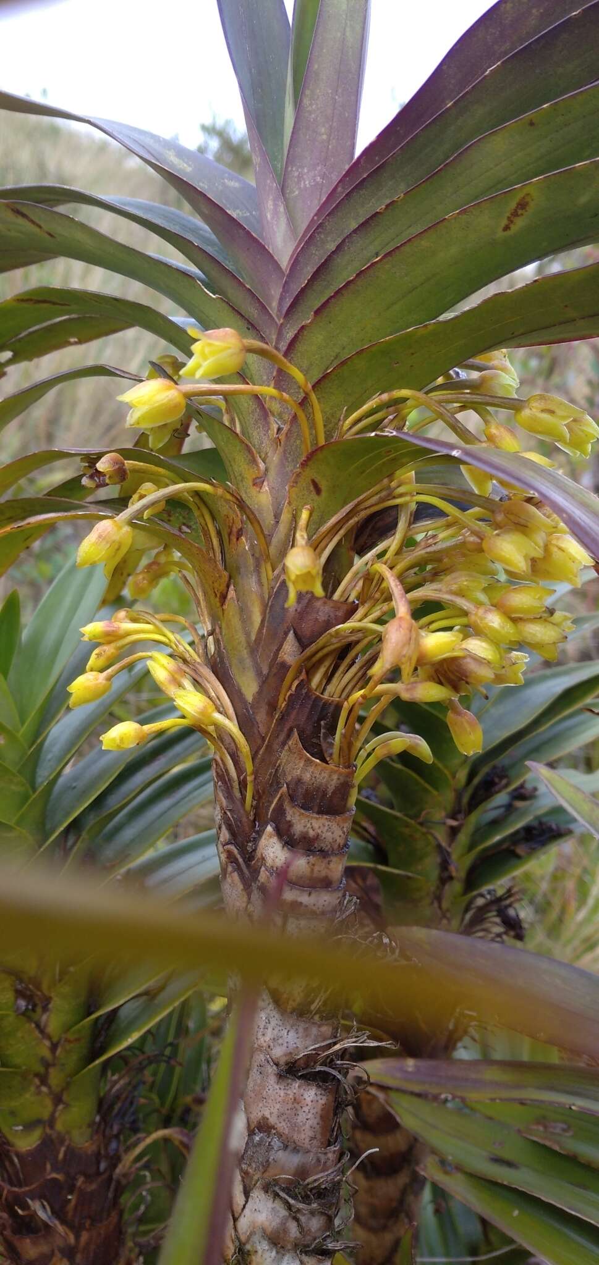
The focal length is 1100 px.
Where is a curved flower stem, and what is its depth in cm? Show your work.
Location: (208, 492)
Opposite edges: (151, 492), (264, 532)
Apparent span = √((264 − 151)² + (532 − 492)²) = 120 px
Real span ≈ 2.7 cm
Distance from the camera = focal length × real span / apparent span = 1100 × 2.7 / 120 = 24.8 cm
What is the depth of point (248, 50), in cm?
30.9
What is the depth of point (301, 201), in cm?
28.7
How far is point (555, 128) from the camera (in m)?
0.222
